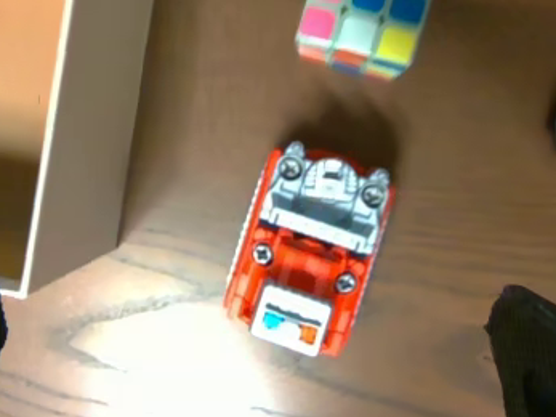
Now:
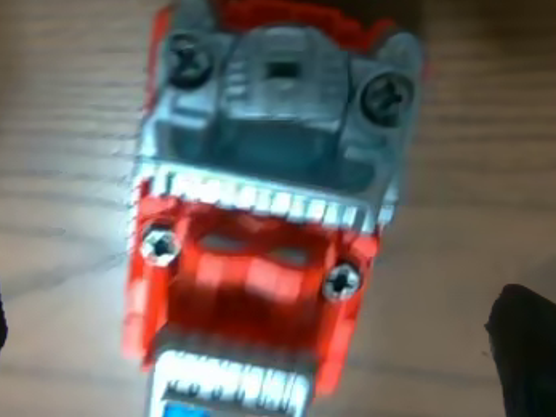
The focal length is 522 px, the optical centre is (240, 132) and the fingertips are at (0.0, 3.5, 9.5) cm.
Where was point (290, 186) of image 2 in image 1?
[329, 226]
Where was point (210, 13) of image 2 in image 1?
[303, 150]
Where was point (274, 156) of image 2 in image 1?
[322, 215]
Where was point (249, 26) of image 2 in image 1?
[318, 158]
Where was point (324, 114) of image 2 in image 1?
[345, 199]
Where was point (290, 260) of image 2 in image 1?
[325, 260]
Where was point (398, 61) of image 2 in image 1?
[379, 180]
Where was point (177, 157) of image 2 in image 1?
[280, 207]
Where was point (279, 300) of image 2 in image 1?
[319, 277]
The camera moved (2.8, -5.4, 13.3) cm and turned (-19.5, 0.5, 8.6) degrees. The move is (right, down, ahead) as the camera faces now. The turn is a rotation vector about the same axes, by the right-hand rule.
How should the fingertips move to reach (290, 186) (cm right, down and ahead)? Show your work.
In image 1: (329, 226)
Lens distortion: small
Without the rotation = (329, 226) rotated by (19.5, -0.5, -8.6) degrees = (324, 33)
Shift in y = 33 - 186 = -153 px
Pixels from centre = 33 - 132 = -99 px
Depth = (focal length · move down - pixels from centre · move ahead) / shift = (522 · (-5.4) - (-99) · 13.3) / (-153) = (-2818.8 - (-1316.7)) / (-153) = -1502.1 / (-153) = 9.8 cm
Right of the camera = (x - centre x) · depth / focal length = (290 - 240) · 9.8 / 522 = 0.9 cm
Down from the camera = (y - centre y) · depth / focal length = (186 - 132) · 9.8 / 522 = 1.0 cm
Offset = (right, down, depth) - fingertips = (0.9, 1.0, 9.8) - (0.0, 3.5, 9.5) = (0.9, -2.5, 0.3) cm
Is that point where the fingertips would close? no
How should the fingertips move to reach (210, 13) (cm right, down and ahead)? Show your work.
In image 1: (303, 150)
Lens distortion: small
Without the rotation = (303, 150) rotated by (19.5, -0.5, -8.6) degrees = (290, -42)
Shift in x = 290 - 210 = 80 px
Pixels from centre = 290 - 240 = 50 px
Depth = (focal length · move right - pixels from centre · move ahead) / shift = (522 · 2.8 - 50 · 13.3) / 80 = (1461.6 - 665) / 80 = 796.6 / 80 = 10.0 cm
Right of the camera = (x - centre x) · depth / focal length = (210 - 240) · 10.0 / 522 = -0.6 cm
Down from the camera = (y - centre y) · depth / focal length = (13 - 132) · 10.0 / 522 = -2.3 cm
Offset = (right, down, depth) - fingertips = (-0.6, -2.3, 10.0) - (0.0, 3.5, 9.5) = (-0.6, -5.8, 0.5) cm
Is that point where the fingertips would close? no
